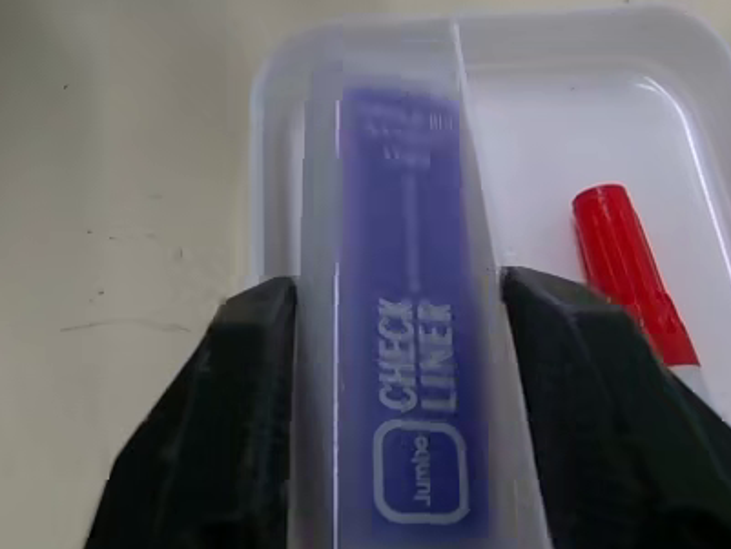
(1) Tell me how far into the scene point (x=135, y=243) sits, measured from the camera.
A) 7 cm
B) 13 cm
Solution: B)
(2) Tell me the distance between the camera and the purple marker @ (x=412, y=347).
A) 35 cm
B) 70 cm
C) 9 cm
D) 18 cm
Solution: C)
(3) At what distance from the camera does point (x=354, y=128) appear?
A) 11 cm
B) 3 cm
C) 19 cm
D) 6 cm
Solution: A)
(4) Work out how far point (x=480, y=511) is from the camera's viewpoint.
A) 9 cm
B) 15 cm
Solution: A)
